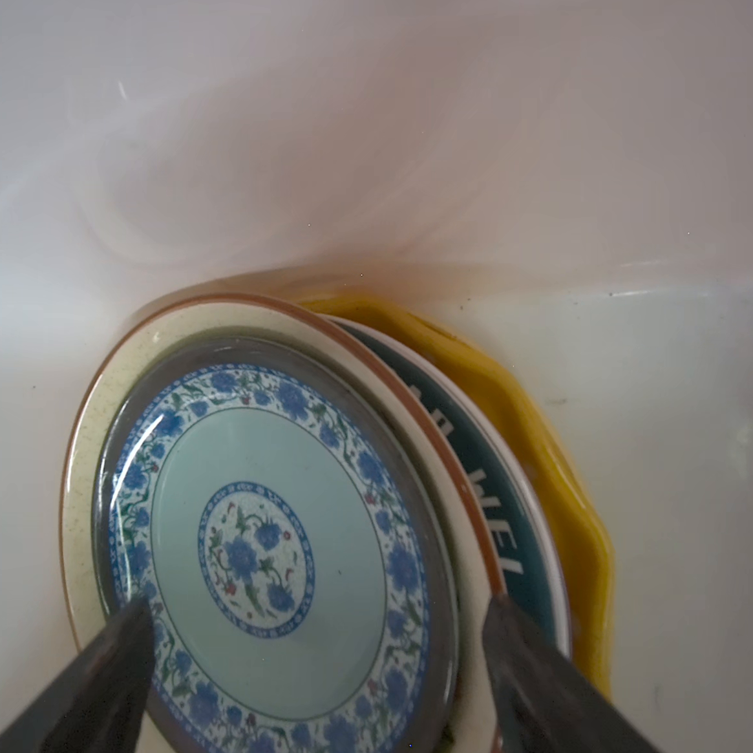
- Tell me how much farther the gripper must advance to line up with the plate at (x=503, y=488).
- 3.4 cm
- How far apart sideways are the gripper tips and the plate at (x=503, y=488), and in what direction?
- Right 5.3 cm
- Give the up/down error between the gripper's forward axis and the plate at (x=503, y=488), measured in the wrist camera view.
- Up 0.7 cm
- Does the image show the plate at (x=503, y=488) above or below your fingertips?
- Above
